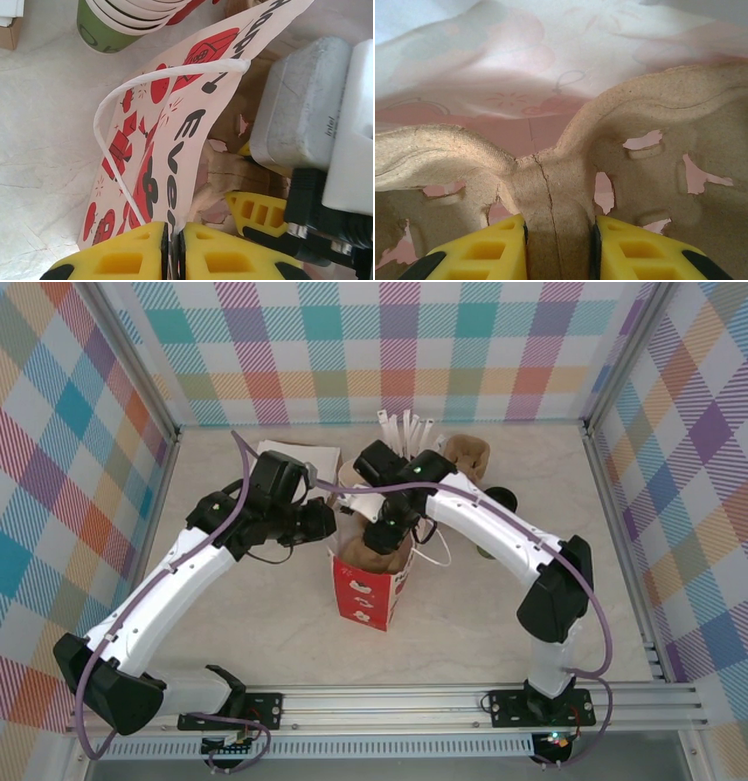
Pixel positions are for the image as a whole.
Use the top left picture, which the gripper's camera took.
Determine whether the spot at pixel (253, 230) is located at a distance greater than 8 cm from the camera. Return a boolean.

true

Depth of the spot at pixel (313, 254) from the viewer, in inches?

5.2 in

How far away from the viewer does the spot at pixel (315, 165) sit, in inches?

4.8 in

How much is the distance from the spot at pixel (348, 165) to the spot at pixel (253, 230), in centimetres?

6.2 cm

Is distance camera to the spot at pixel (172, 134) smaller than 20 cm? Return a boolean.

true

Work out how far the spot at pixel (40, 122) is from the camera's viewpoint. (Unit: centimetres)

28.5 cm

